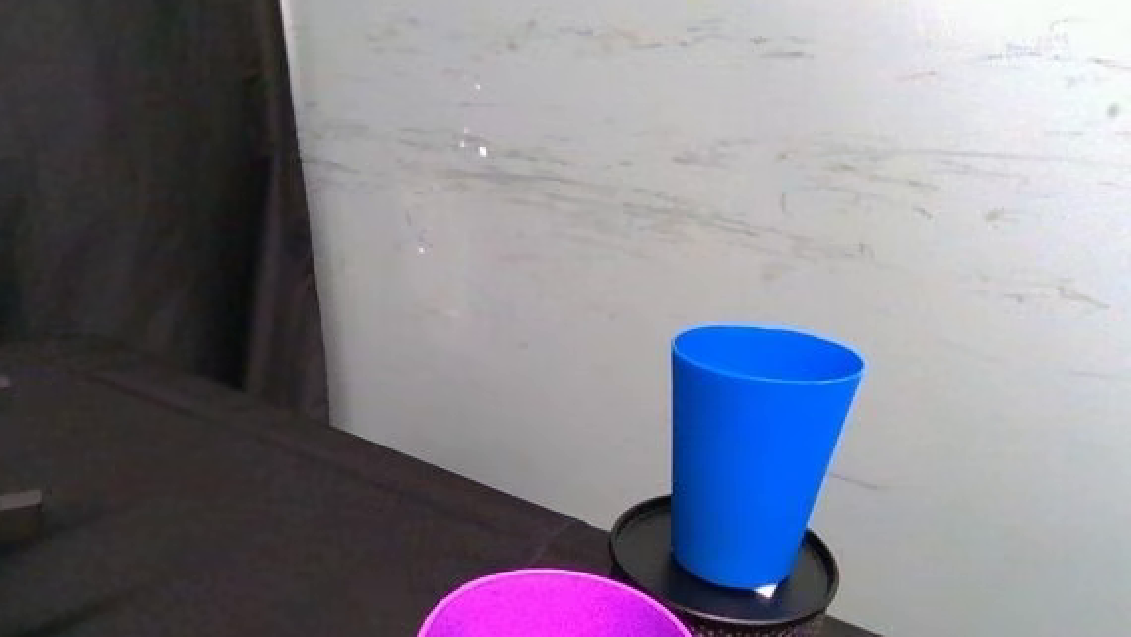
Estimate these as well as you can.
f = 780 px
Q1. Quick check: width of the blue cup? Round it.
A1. 5 centimeters

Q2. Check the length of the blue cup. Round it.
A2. 9 centimeters

